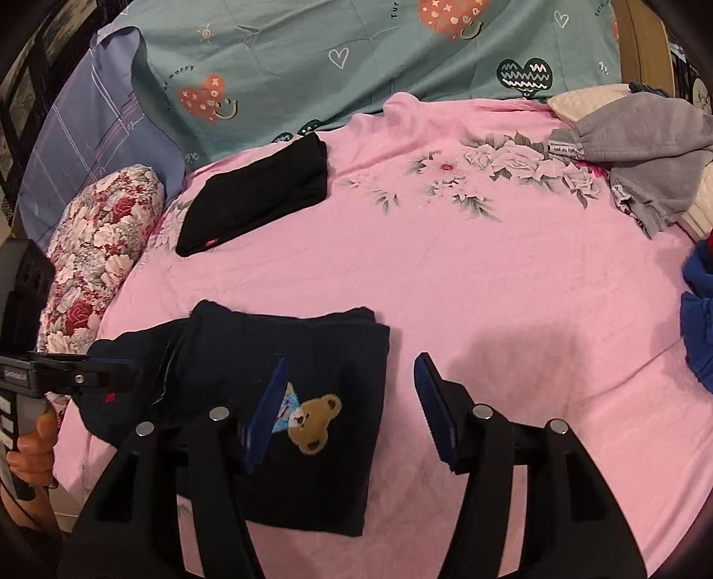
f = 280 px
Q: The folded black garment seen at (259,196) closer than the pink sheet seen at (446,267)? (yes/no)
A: No.
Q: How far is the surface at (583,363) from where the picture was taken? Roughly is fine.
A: As far as I can tell, the surface at (583,363) is 136 millimetres from the camera.
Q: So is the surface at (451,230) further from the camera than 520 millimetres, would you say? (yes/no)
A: No.
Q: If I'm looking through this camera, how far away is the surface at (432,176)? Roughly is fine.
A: The distance from the camera to the surface at (432,176) is 327 millimetres.
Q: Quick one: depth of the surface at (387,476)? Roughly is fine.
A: The surface at (387,476) appears at a camera distance of 136 millimetres.
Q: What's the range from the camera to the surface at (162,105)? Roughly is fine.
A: The surface at (162,105) has a depth from the camera of 462 millimetres.
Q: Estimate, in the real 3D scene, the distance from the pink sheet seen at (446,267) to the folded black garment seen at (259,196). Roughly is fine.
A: The straight-line distance between the pink sheet seen at (446,267) and the folded black garment seen at (259,196) is 282 millimetres.
